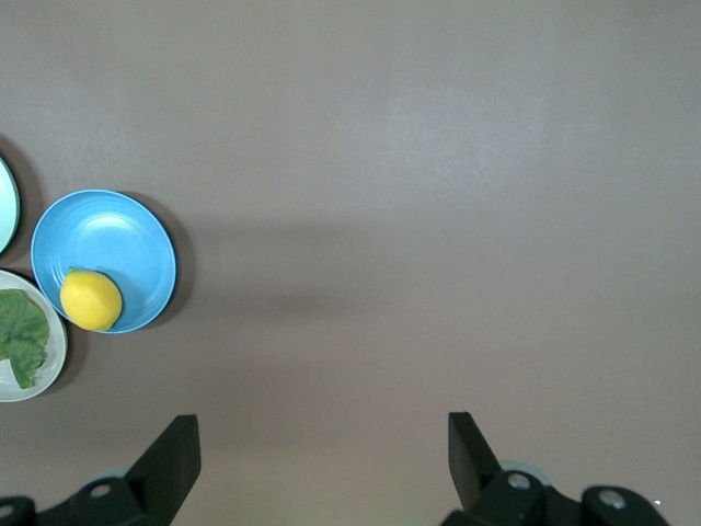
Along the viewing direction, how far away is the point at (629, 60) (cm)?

~51.1 cm.

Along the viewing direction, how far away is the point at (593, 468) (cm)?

~62.1 cm.

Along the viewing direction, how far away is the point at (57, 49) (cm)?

~53.4 cm.

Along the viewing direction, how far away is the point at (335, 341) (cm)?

~59.7 cm.

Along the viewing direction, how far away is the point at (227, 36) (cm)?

~52.4 cm.

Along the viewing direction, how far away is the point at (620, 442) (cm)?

~61.1 cm.

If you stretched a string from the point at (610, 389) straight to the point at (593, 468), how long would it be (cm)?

~12.7 cm.

